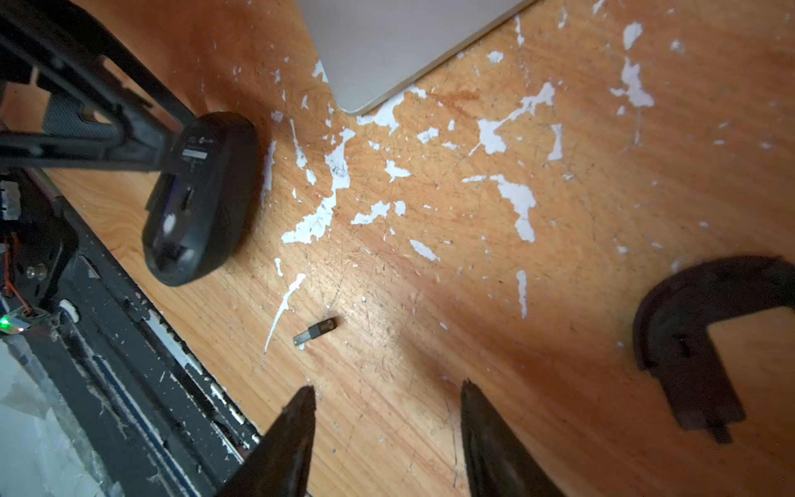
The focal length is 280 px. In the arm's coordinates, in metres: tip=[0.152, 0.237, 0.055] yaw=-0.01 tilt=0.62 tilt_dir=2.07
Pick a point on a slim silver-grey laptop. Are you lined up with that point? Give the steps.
Slim silver-grey laptop: pixel (388, 38)
Where the gripper would land, going straight down: (420, 361)
Gap right in the picture ≈ -0.011 m
Gap up in the picture ≈ 0.148 m
Picture right, in the arm's axes = (cos(yaw), sin(yaw)) = (cos(-0.01), sin(-0.01)) = (1.000, -0.010)
Picture up, in the arm's axes = (-sin(yaw), cos(yaw)) = (0.010, 1.000)
Move = gap right × picture right + gap up × picture up = -0.011 × (1.000, -0.010) + 0.148 × (0.010, 1.000) = (-0.010, 0.148) m
Goal = tip + move = (0.152, 0.237) + (-0.010, 0.148) = (0.142, 0.385) m
Length of the move = √((-0.010)² + 0.148²) = 0.148 m
Lined up (within 0.02 m)? 0.148 ≥ 0.02, so no
